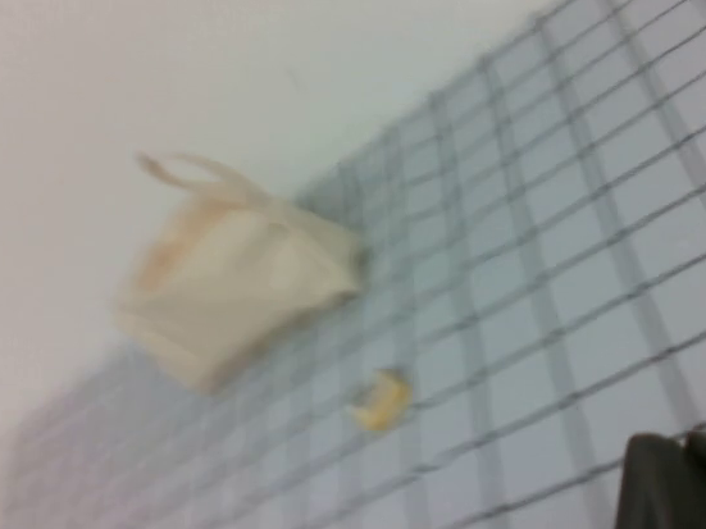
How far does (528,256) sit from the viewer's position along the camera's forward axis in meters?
0.440

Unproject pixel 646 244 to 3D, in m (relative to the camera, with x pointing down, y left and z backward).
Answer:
(-0.010, -0.146, -0.385)

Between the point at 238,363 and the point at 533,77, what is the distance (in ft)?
1.001

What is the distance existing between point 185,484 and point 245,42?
334 mm

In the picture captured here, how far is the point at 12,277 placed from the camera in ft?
2.445

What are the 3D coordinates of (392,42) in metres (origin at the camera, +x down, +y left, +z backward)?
(-0.170, -0.031, -0.601)

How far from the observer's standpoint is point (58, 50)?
23.63 inches

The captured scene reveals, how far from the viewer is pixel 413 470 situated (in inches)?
16.10

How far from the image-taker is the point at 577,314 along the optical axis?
15.36 inches

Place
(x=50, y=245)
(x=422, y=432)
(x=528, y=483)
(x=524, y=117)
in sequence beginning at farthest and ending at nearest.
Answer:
(x=50, y=245) > (x=524, y=117) > (x=422, y=432) > (x=528, y=483)

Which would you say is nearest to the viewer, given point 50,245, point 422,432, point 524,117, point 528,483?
point 528,483

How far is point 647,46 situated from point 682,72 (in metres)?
0.043

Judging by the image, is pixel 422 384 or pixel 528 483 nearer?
pixel 528 483

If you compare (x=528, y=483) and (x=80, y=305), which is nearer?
(x=528, y=483)

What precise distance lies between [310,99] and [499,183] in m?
0.200

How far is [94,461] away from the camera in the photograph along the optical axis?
0.712m

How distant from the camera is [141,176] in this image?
67.4 cm

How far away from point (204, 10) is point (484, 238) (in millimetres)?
277

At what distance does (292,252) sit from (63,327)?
35.7cm

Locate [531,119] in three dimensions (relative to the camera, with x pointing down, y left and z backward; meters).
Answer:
(-0.096, -0.118, -0.517)

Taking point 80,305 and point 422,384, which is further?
point 80,305

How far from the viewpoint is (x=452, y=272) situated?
0.480 meters

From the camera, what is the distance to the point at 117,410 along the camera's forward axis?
73.6 cm
